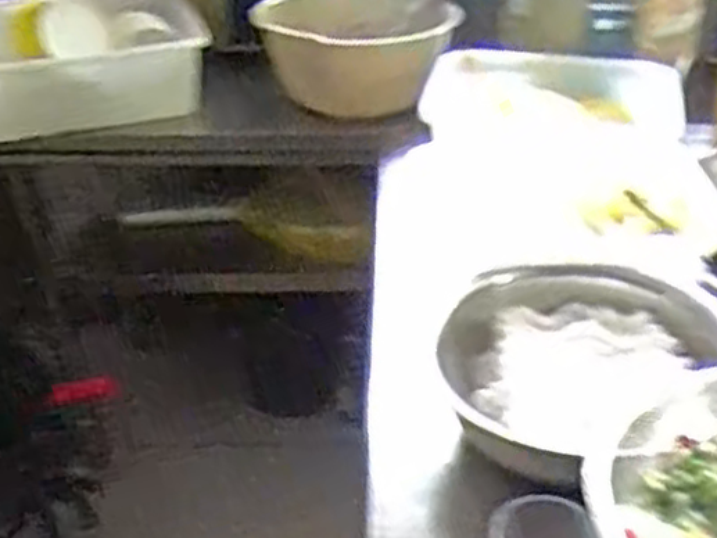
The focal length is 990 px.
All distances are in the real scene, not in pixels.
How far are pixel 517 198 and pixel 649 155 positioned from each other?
0.23m

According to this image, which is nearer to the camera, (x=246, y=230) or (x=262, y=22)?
(x=262, y=22)

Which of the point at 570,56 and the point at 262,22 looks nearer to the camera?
the point at 570,56

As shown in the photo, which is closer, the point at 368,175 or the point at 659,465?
the point at 659,465

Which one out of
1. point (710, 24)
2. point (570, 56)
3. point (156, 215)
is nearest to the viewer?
point (570, 56)

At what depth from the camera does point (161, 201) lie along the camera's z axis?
1.89 m

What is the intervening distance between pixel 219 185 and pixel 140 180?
0.454ft

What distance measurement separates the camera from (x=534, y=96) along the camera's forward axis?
61.62 inches

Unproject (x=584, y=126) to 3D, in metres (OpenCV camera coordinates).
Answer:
(0.357, -0.224, 1.562)

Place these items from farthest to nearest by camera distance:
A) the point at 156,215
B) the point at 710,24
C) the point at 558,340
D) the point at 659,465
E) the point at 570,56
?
the point at 156,215
the point at 710,24
the point at 570,56
the point at 558,340
the point at 659,465

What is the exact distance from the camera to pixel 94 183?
5.900ft

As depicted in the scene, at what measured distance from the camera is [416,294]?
1.76 metres

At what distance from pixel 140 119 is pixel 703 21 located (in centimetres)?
95.0

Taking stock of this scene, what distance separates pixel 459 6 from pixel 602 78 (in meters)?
0.25

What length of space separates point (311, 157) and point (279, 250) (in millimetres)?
276

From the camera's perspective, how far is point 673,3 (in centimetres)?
154.0

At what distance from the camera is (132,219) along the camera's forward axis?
6.373 ft

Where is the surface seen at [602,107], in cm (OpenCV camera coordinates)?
(37.8, -24.9, 153.2)

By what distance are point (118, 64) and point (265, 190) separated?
0.36 metres

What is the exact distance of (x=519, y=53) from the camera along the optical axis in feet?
5.04

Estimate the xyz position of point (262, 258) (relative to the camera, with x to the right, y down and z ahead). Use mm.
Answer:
(-187, -19, 1989)

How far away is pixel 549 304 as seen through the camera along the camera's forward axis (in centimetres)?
102.7

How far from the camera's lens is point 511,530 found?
27.82 inches
